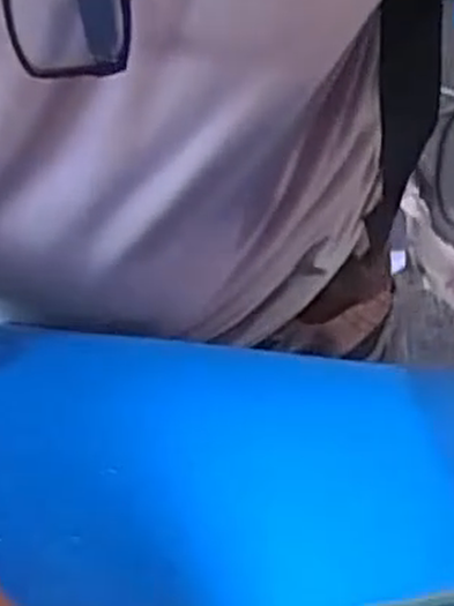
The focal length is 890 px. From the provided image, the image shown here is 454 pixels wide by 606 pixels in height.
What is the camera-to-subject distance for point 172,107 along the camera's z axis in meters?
0.321

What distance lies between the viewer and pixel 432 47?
0.353 meters

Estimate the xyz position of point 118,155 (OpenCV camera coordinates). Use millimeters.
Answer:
(-42, -57, 340)

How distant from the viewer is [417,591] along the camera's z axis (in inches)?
12.94

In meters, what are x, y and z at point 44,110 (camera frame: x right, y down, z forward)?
(-0.065, -0.069, 0.315)

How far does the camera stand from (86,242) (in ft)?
1.246

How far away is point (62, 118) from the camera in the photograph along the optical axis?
0.320 metres

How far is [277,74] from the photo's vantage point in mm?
322

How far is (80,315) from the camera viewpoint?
17.45 inches

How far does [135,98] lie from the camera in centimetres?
31.5

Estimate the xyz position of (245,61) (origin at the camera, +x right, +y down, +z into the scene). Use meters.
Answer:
(0.006, -0.085, 0.309)

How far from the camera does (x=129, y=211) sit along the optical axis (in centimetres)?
36.5

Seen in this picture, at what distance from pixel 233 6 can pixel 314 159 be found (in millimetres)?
155
